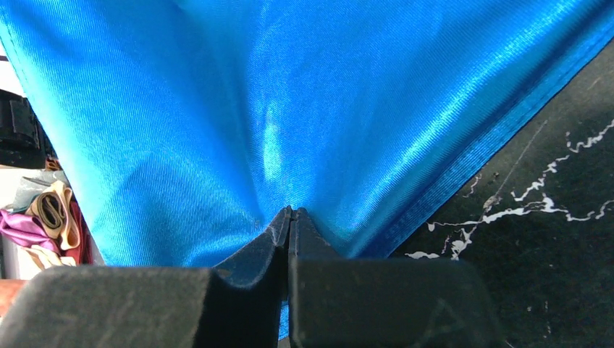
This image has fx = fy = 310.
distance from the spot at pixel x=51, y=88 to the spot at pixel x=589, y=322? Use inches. 8.8 inches
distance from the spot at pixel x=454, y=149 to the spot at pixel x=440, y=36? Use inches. 1.4 inches
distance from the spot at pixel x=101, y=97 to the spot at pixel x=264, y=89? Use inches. 3.1 inches
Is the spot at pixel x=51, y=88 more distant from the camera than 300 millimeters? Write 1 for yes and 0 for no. 0
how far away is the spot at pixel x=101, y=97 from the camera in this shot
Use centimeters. 15.0 centimeters
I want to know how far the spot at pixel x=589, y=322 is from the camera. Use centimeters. 8.0 centimeters
